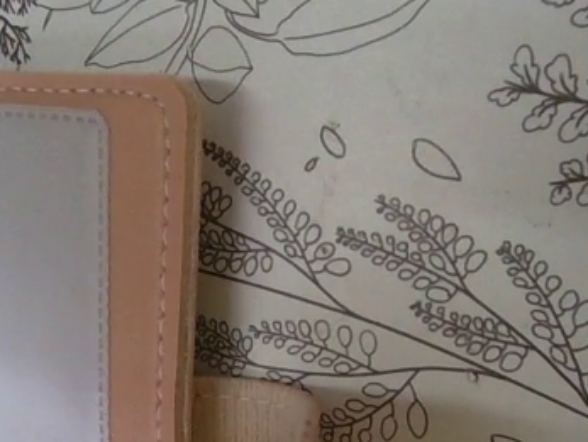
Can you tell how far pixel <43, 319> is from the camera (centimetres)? 9.7 centimetres.
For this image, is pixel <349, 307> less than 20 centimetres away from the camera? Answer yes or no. Yes.
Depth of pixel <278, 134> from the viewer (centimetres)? 8.8 centimetres.
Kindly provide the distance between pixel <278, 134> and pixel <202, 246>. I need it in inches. 0.8 inches.
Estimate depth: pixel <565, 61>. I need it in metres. 0.075 metres.
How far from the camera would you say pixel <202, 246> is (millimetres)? 93 millimetres.
